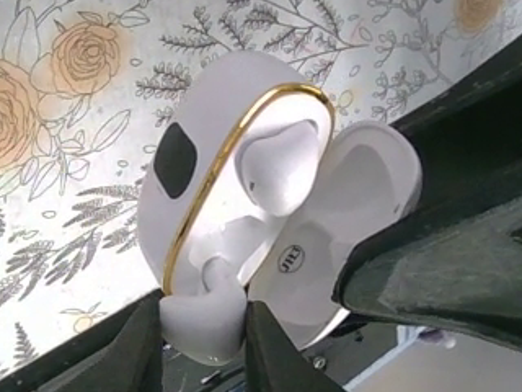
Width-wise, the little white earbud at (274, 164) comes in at 1.6 cm.
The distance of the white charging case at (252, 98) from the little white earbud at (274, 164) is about 1.3 cm.
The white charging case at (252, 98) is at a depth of 13.2 cm.
